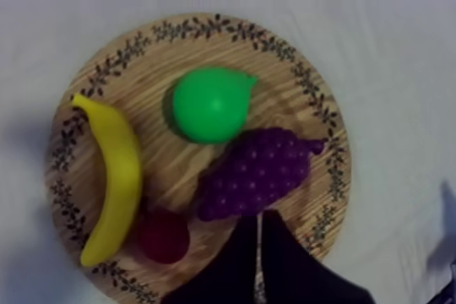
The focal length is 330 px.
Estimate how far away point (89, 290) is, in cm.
29.1
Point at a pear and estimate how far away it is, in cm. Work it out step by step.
Pixel: (210, 104)
Edges: (199, 142), (219, 67)
Size in the image = √((219 − 199)² + (142 − 67)²) = 78 px
Real size ≈ 6.9 cm
Distance = focal length × real size / size in the image = 330 × 6.9 / 78 = 29.2 cm
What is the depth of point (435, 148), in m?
0.428
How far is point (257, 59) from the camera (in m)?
0.341
